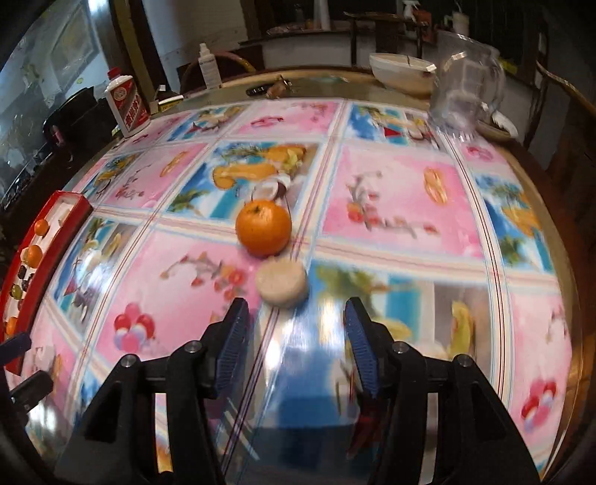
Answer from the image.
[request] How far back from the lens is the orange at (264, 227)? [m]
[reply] It's about 0.133 m away.
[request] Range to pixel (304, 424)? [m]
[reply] Approximately 0.090 m.
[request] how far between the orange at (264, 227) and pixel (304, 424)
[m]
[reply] It comes to 0.112 m.
